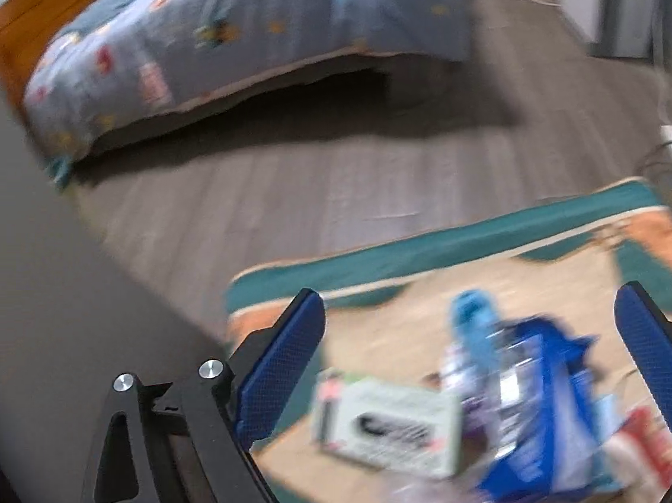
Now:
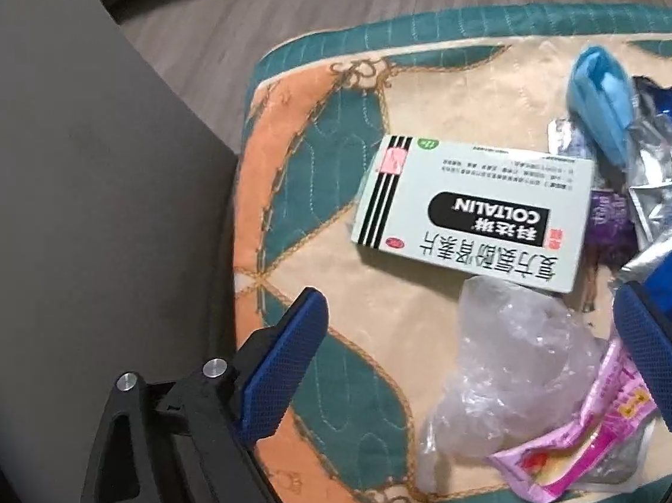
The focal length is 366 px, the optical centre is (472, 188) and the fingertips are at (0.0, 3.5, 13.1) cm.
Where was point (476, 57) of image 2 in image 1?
[388, 295]
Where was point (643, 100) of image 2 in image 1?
[506, 334]
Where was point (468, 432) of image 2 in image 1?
out of view
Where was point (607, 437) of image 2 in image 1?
out of view
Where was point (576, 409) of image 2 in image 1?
out of view
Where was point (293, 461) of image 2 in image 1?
out of view
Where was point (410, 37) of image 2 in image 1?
[338, 280]
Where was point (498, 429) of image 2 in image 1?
out of view
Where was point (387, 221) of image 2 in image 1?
[333, 429]
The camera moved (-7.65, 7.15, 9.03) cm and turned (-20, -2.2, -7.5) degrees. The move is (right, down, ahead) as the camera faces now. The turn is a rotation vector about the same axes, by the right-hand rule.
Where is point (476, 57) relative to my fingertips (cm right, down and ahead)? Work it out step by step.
Match in image 1: (388, 295)
Lens distortion: too large to triangulate
Depth by eye ≈ 26.6 cm
Right of the camera ≈ 0.3 cm
Down from the camera ≈ -10.0 cm
Offset = (right, down, depth) − fingertips = (0.3, -10.0, 26.6) − (0.0, 3.5, 13.1) = (0.3, -13.5, 13.5) cm
Between the fingers? no
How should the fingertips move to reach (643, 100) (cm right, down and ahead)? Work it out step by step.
Match in image 1: (506, 334)
Lens distortion: too large to triangulate
Depth by eye ≈ 19.4 cm
Right of the camera ≈ 10.1 cm
Down from the camera ≈ -5.2 cm
Offset = (right, down, depth) − fingertips = (10.1, -5.2, 19.4) − (0.0, 3.5, 13.1) = (10.1, -8.7, 6.3) cm
Between the fingers? no
